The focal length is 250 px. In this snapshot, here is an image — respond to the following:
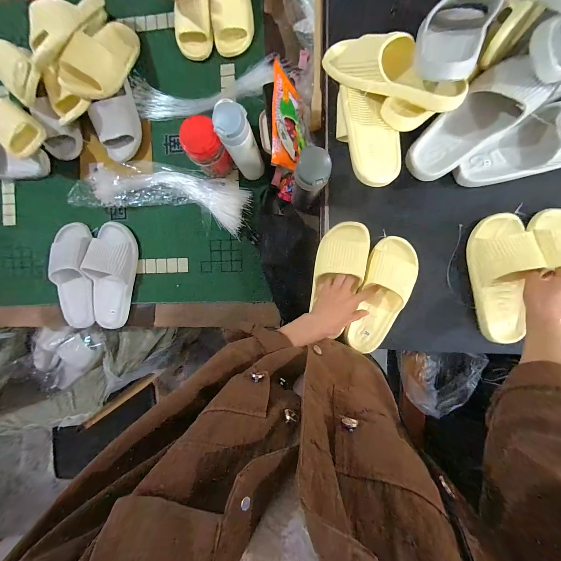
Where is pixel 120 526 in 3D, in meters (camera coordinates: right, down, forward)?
(-0.092, 0.142, 0.144)

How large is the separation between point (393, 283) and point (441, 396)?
490mm

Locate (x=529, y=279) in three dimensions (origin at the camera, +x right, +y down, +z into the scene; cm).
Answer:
(46.7, -0.2, 46.6)

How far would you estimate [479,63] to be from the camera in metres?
0.459

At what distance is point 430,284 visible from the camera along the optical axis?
657 mm

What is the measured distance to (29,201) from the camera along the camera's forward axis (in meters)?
0.761

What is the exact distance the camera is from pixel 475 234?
1.671 feet

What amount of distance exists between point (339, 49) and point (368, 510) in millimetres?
663

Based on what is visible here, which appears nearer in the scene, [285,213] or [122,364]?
[285,213]

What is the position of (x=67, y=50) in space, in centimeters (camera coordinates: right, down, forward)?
(-51.1, -55.1, 59.5)

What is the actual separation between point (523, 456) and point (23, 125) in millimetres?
1177

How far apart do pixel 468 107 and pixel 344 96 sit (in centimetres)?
23.1

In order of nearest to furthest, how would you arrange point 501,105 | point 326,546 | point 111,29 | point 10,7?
point 326,546
point 501,105
point 111,29
point 10,7

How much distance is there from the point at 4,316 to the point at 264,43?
1.214 meters

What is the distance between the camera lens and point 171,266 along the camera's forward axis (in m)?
0.705

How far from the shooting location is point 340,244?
538 mm

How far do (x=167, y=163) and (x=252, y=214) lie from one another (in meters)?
0.303

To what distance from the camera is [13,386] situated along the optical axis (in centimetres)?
92.1

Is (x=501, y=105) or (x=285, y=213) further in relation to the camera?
(x=285, y=213)

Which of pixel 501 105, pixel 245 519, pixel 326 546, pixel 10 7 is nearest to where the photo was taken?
pixel 326 546

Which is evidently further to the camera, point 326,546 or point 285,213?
point 285,213

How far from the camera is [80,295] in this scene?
2.319 ft

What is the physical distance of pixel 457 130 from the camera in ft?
1.562
